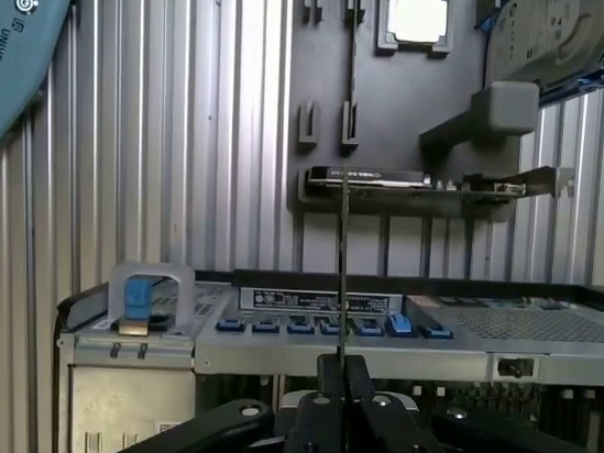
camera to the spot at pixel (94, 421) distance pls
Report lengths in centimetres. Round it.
23 centimetres.
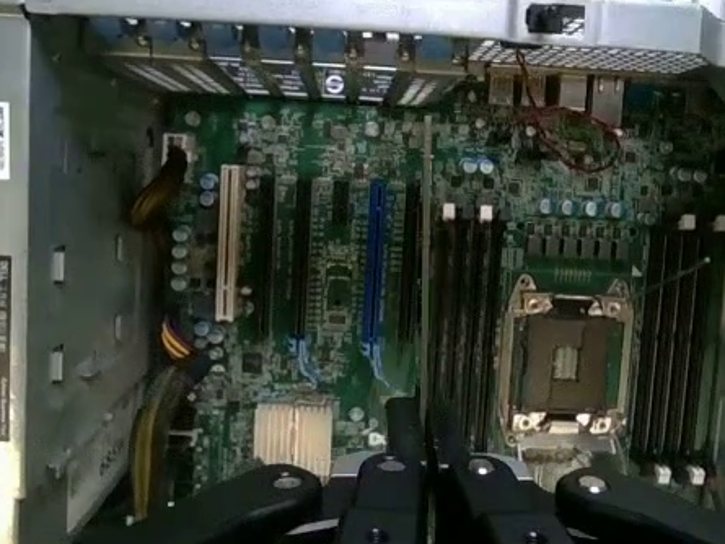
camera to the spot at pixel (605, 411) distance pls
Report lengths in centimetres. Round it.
38 centimetres.
